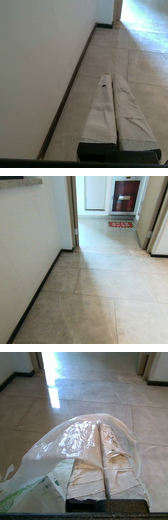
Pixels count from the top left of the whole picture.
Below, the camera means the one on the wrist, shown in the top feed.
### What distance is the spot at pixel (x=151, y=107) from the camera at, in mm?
869 mm

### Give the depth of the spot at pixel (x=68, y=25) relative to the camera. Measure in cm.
84.1 cm

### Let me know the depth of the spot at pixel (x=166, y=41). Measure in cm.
138.0 cm

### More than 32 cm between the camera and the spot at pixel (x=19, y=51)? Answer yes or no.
yes

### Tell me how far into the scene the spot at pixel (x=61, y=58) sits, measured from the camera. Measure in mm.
811 mm

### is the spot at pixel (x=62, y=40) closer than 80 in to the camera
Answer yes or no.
yes

